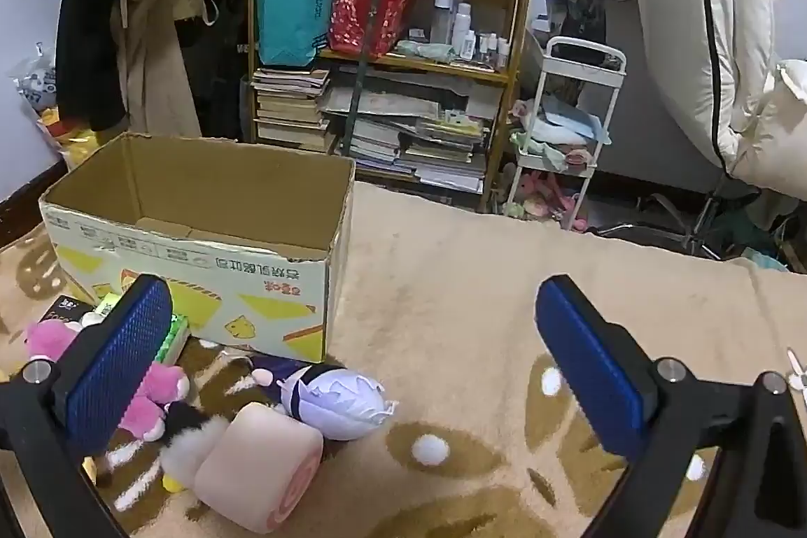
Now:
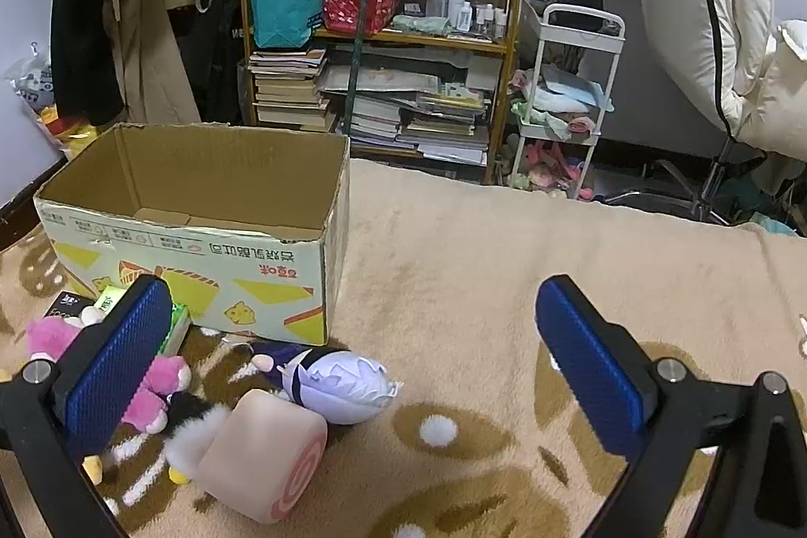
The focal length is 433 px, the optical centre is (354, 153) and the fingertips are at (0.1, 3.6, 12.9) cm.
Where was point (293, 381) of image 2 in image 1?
[292, 396]
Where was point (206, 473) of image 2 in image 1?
[203, 482]
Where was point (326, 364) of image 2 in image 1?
[326, 381]
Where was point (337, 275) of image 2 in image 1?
[337, 294]
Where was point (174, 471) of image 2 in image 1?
[168, 479]
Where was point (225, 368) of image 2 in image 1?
[223, 380]
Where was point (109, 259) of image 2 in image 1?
[112, 267]
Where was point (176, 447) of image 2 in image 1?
[173, 455]
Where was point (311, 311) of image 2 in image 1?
[312, 328]
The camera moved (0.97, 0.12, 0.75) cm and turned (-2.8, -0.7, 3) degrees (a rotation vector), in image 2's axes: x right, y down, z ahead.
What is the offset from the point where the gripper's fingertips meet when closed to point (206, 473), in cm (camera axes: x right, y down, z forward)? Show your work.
Same point in image 1: (203, 482)
Lens distortion: too large to triangulate
Depth by eye ≈ 18.7 cm
Right of the camera ≈ -8.5 cm
Down from the camera ≈ 18.3 cm
From the fingertips = (right, down, depth) − fingertips = (-8.5, 18.3, 18.7) − (0.1, 3.6, 12.9) = (-8.6, 14.7, 5.8) cm
Is that point where the fingertips would close? no
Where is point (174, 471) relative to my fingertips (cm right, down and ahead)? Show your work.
Same point in image 1: (168, 479)
Lens distortion: too large to triangulate
Depth by eye ≈ 20.8 cm
Right of the camera ≈ -11.8 cm
Down from the camera ≈ 20.9 cm
From the fingertips = (right, down, depth) − fingertips = (-11.8, 20.9, 20.8) − (0.1, 3.6, 12.9) = (-11.9, 17.3, 7.9) cm
Is that point where the fingertips would close? no
